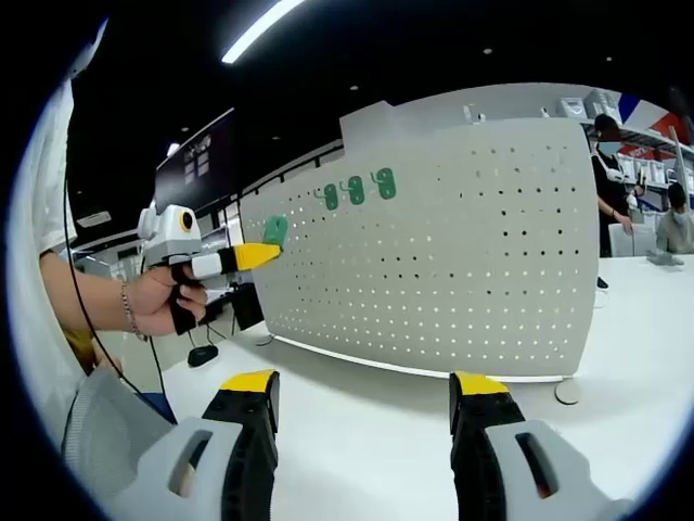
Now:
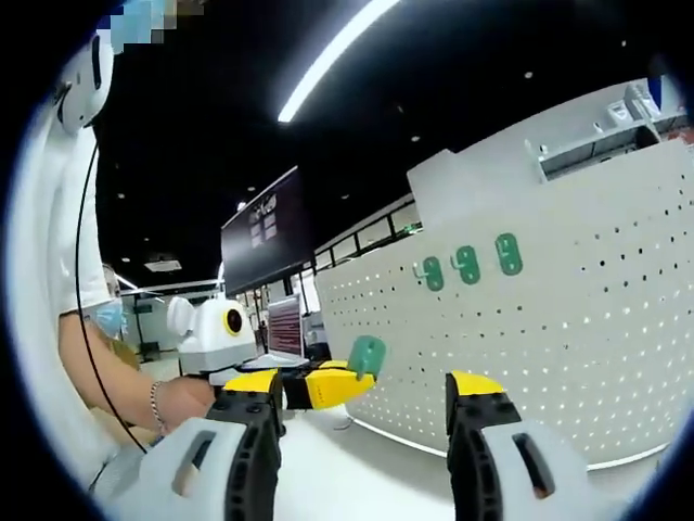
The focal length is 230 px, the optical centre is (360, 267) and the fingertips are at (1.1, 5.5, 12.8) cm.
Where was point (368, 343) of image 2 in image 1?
[275, 221]
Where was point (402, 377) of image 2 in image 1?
[319, 298]
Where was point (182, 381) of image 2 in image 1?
[147, 272]
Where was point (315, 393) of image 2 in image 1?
[240, 257]
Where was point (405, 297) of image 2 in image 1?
[309, 216]
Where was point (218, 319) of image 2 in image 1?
[177, 217]
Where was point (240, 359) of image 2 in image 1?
[190, 250]
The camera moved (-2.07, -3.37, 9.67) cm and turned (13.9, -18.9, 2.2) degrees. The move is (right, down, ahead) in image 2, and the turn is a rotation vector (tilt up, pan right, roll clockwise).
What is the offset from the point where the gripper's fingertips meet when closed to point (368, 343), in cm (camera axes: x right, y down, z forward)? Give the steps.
Match in image 1: (275, 221)
Lens distortion: too large to triangulate
Depth by eye ≈ 18.0 cm
Right of the camera ≈ 0.6 cm
Down from the camera ≈ 6.2 cm
Offset = (right, down, depth) - fingertips = (0.6, 6.2, 18.0) - (1.1, 5.5, 12.8) = (-0.5, 0.7, 5.2) cm
Between the fingers? no
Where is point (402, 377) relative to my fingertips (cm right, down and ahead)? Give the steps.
Match in image 1: (319, 298)
Lens distortion: too large to triangulate
Depth by eye ≈ 34.2 cm
Right of the camera ≈ 7.0 cm
Down from the camera ≈ 18.1 cm
Offset = (right, down, depth) - fingertips = (7.0, 18.1, 34.2) - (1.1, 5.5, 12.8) = (5.9, 12.6, 21.4) cm
Between the fingers? no
